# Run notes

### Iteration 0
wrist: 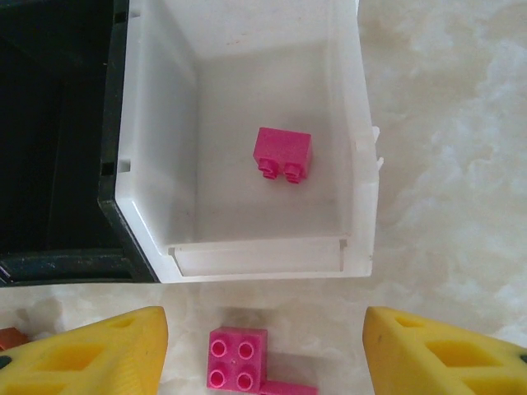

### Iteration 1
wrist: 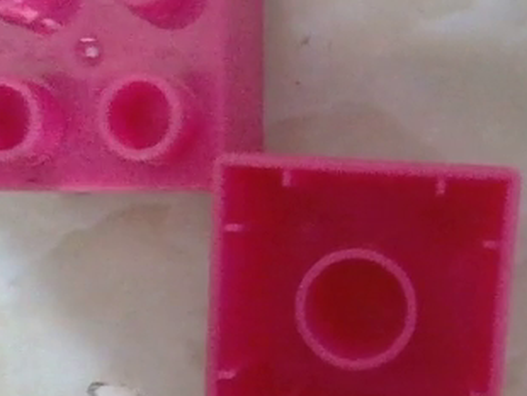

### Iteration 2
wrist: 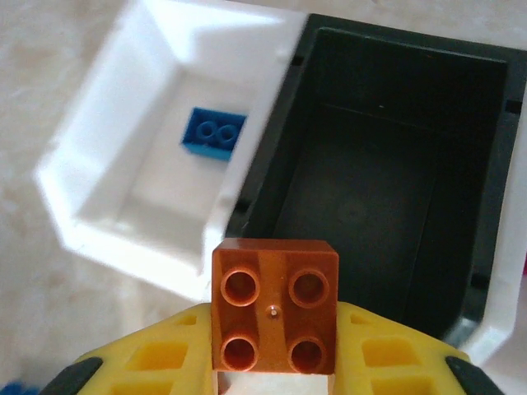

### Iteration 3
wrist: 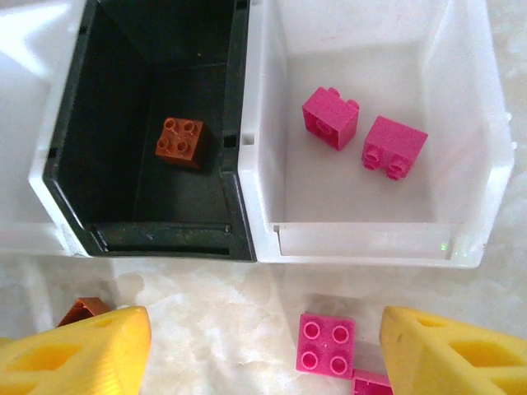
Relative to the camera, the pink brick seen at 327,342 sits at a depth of 18.3 centimetres.
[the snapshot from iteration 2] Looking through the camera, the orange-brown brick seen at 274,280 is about 7.6 centimetres away.
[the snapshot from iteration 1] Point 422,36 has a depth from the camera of 9.1 centimetres.
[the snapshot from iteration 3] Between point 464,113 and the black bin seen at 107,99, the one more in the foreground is point 464,113.
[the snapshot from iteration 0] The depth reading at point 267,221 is 21.7 centimetres.
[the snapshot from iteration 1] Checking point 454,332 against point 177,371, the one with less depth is point 454,332.
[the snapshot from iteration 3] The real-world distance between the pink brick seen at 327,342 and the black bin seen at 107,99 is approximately 21.8 centimetres.
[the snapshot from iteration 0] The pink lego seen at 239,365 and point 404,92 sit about 20.4 centimetres from each other.
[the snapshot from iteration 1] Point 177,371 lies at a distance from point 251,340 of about 2.6 centimetres.
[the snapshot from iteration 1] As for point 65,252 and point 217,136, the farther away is point 65,252.
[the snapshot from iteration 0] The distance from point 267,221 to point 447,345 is 15.3 centimetres.
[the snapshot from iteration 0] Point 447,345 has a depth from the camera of 7.1 centimetres.
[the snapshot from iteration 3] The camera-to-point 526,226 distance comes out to 19.4 centimetres.
